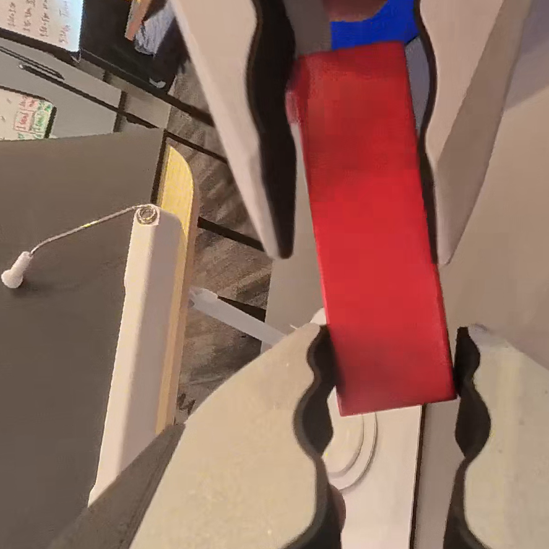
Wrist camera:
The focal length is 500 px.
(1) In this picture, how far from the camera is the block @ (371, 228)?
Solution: roughly 12.3 cm
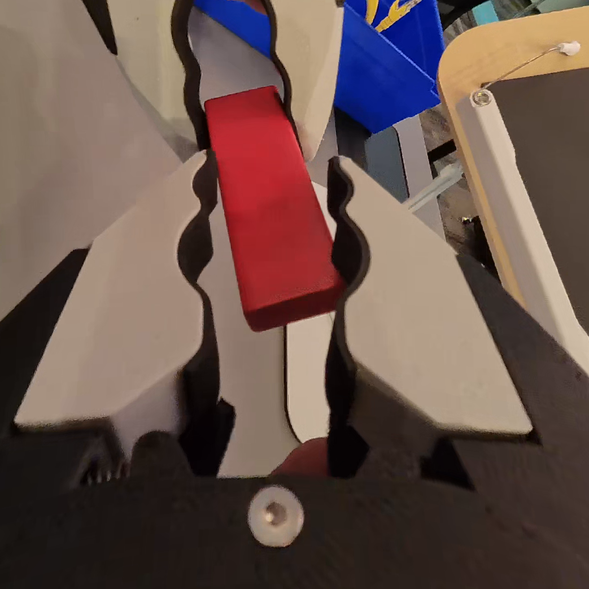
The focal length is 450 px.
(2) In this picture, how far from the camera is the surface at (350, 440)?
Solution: roughly 30.9 cm
